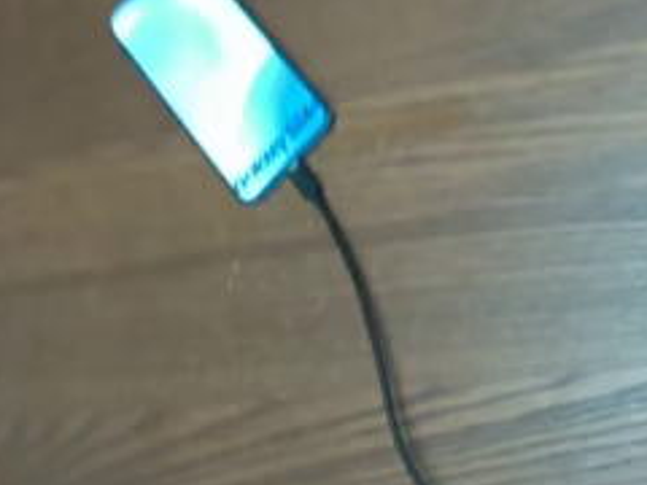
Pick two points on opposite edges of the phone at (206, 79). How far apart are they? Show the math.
True size ≈ 7.3 cm
Edges: (172, 108), (263, 31)
Size in the image = √((263 − 172)² + (108 − 31)²) = 119 px
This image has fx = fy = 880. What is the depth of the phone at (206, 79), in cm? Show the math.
Depth = focal length × true size / size in the image = 880 × 7.3 / 119 = 54.0 cm
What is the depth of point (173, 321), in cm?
53.1
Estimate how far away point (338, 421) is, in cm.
49.1
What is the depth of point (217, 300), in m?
0.520
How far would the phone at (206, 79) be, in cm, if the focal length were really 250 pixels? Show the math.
Depth = focal length × true size / size in the image = 250 × 7.3 / 119 = 15.3 cm
